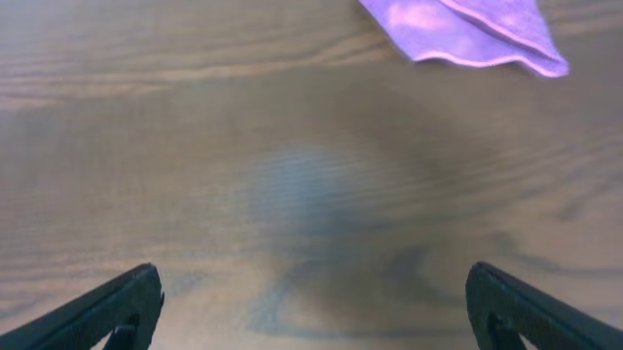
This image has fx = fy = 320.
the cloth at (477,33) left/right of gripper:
Right.
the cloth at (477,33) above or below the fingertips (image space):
Above.
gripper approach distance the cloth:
25.3 cm.
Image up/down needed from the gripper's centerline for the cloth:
Up.
